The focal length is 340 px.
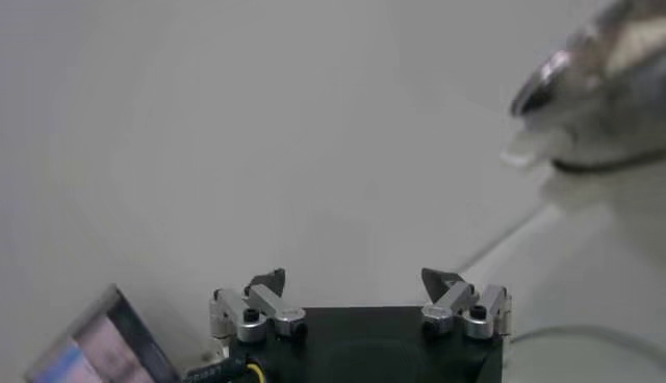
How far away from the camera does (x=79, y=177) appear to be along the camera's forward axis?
73.4cm

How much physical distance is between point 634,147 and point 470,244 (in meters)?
0.417

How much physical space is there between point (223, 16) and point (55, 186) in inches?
20.81

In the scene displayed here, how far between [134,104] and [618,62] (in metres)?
0.775

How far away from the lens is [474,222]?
0.639 m

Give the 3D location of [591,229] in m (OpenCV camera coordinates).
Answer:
(0.359, 0.049, 0.475)

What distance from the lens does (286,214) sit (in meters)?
0.693

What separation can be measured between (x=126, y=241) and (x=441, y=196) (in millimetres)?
683

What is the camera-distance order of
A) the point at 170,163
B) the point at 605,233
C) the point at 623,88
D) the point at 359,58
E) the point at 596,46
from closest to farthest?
the point at 623,88 → the point at 596,46 → the point at 605,233 → the point at 359,58 → the point at 170,163

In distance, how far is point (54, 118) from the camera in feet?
2.318

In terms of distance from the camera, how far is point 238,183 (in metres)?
0.695

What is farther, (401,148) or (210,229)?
(210,229)

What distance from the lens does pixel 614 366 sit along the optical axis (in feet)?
1.004

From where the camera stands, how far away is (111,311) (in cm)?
55.8

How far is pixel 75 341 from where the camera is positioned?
565mm

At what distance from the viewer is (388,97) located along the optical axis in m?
0.622

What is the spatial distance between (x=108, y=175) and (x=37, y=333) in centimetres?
47.0

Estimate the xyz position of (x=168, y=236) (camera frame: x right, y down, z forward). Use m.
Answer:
(-0.365, 0.091, 0.739)

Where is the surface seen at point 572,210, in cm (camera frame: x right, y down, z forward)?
(22.9, 1.5, 32.8)

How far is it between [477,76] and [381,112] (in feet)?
0.577

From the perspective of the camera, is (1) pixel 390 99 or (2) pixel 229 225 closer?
(1) pixel 390 99

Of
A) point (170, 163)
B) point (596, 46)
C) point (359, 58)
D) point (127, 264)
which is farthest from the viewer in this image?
point (127, 264)
